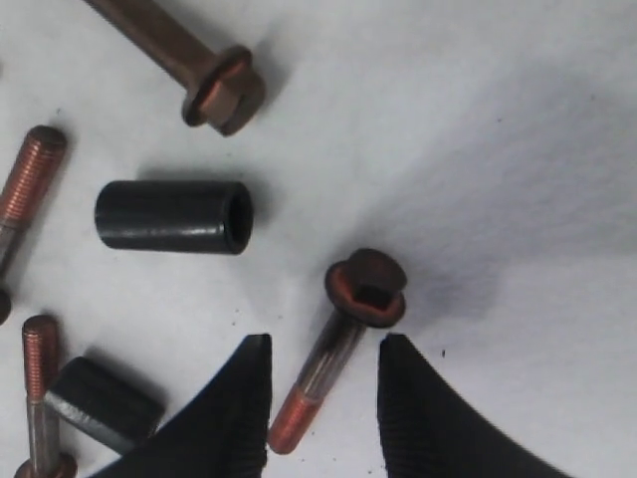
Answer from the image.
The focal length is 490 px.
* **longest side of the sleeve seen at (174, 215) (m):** 0.037
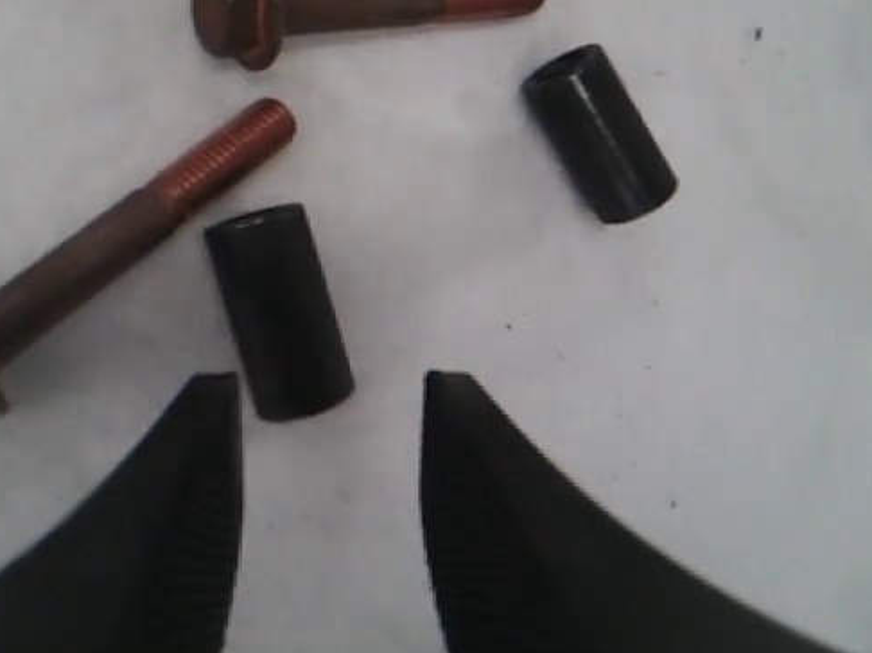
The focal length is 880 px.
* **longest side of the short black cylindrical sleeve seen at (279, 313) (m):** 0.034
